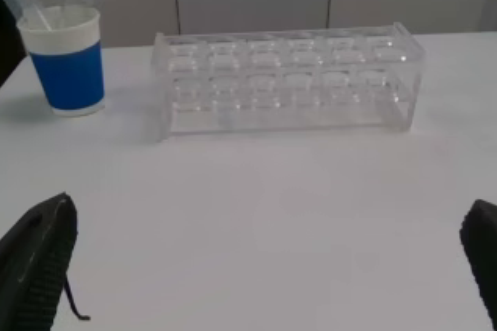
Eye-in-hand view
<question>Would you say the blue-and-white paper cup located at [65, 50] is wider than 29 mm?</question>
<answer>Yes.</answer>
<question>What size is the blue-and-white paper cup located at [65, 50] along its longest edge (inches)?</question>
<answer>4.2 in.</answer>
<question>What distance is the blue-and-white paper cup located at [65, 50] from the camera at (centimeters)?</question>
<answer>47.3 cm.</answer>
